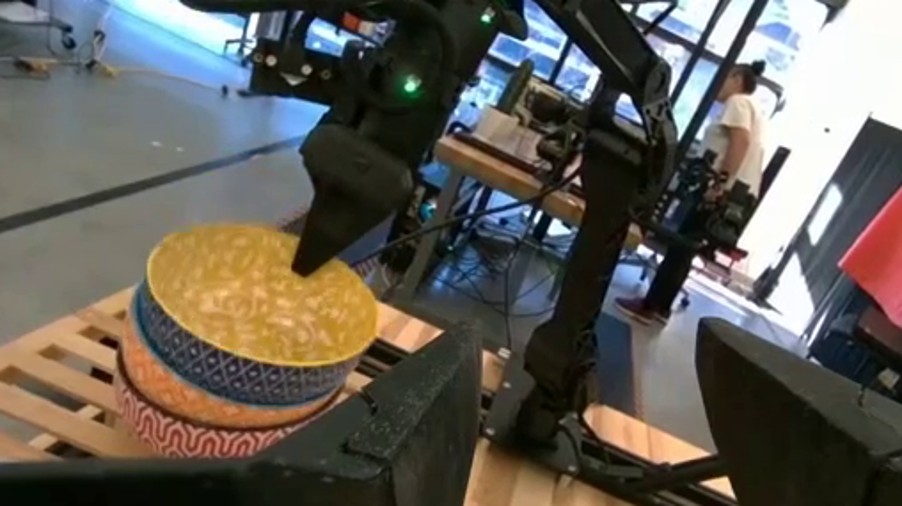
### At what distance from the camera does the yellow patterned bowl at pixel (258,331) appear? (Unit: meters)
0.343 m

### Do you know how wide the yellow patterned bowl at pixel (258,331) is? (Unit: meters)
0.120 m

